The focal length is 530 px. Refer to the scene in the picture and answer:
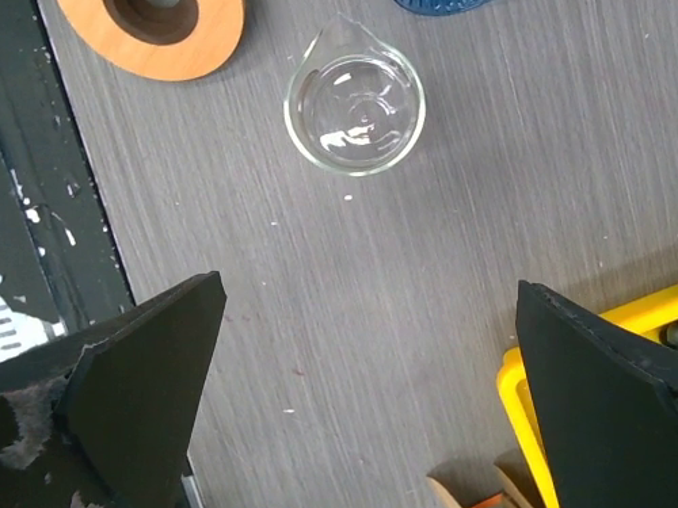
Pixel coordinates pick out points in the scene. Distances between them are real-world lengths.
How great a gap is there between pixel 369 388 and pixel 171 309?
1.132ft

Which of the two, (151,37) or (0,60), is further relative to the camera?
(0,60)

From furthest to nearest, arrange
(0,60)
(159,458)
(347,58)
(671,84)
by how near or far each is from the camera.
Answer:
1. (0,60)
2. (671,84)
3. (347,58)
4. (159,458)

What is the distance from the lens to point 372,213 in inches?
16.31

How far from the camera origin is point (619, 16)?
367 mm

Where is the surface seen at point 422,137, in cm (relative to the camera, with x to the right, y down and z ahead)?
(6.4, -8.9, 39.9)

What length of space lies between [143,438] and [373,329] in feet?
1.098

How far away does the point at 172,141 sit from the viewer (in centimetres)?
41.7

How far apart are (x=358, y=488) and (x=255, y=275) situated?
0.205 meters

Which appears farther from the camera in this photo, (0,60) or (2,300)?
(2,300)

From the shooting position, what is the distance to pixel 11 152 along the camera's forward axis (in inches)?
16.91

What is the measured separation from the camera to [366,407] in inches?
17.65

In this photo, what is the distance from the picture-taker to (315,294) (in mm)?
432

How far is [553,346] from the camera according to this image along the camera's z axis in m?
0.116

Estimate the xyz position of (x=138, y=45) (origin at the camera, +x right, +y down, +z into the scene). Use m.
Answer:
(-0.140, -0.147, 0.375)

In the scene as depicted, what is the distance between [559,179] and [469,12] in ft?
0.468

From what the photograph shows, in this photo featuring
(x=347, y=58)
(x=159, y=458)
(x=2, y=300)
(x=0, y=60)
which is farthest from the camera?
(x=2, y=300)

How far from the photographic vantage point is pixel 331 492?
468 millimetres

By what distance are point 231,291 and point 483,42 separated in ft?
0.904

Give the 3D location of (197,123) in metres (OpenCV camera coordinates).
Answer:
(-0.109, -0.101, 0.412)

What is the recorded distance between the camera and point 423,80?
389 millimetres

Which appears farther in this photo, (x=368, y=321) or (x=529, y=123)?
(x=368, y=321)

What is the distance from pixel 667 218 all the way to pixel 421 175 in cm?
19.6
